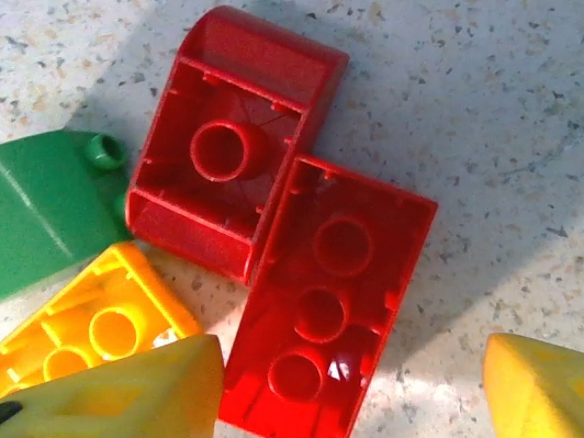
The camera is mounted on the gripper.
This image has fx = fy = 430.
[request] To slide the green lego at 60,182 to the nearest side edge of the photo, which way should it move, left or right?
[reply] left
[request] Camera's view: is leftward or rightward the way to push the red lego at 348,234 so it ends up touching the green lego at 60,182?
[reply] leftward
